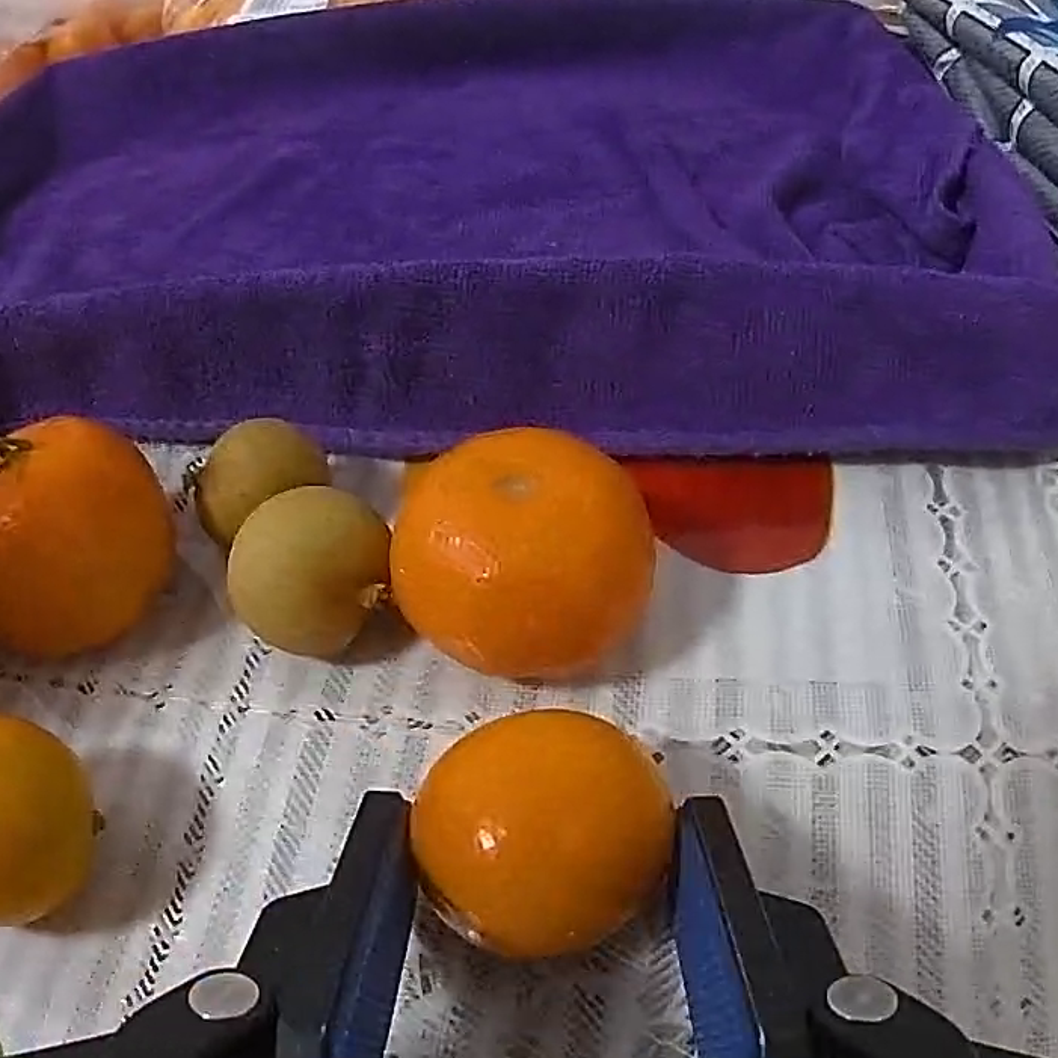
Quick check: width of the small orange at (x=545, y=823)?
(1) 11 centimetres
(2) 3 centimetres
(3) 6 centimetres
(4) 21 centimetres
2
Which is nearer in depth, the purple towel at (x=646, y=224) or the small orange at (x=545, y=823)?
(1) the purple towel
(2) the small orange
2
The small orange at (x=545, y=823) from the purple towel at (x=646, y=224), distance?
(1) 51 centimetres
(2) 17 centimetres
(3) 25 centimetres
(4) 36 centimetres
2
